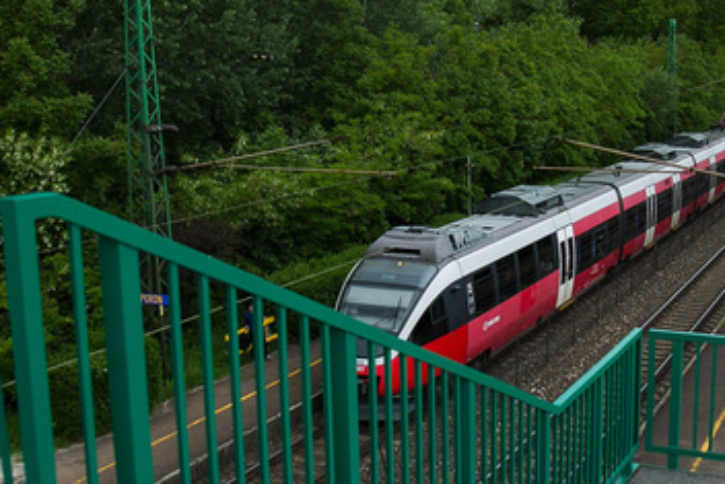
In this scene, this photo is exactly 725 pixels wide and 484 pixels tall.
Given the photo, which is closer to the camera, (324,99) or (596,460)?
(596,460)

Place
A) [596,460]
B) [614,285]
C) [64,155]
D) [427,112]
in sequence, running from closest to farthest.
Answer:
[596,460], [64,155], [614,285], [427,112]

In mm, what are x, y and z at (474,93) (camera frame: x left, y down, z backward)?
(-3803, -4988, -34597)

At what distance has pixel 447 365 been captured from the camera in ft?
16.2

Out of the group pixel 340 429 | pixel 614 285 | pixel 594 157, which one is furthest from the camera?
pixel 594 157

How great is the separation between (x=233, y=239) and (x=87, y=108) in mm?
4378

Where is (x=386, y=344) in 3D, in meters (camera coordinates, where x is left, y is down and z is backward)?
(-0.10, 0.41, -4.06)

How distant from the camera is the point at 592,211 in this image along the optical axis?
904 inches

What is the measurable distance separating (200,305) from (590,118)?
1594 inches

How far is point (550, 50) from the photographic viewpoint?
42960mm

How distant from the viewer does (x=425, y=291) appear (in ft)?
51.8

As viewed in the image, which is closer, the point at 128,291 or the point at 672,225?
the point at 128,291

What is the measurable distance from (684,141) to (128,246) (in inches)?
1391

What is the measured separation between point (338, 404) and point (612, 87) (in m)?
45.9

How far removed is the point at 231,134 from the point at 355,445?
2618 centimetres

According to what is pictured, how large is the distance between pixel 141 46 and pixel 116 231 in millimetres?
15198

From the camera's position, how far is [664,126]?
2079 inches

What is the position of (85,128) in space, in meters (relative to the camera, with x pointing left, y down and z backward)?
(6.22, -2.54, -23.48)

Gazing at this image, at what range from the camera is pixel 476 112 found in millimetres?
34381

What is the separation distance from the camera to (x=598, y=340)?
21.0m

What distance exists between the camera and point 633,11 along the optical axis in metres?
71.7

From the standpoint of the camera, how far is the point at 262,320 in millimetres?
3404
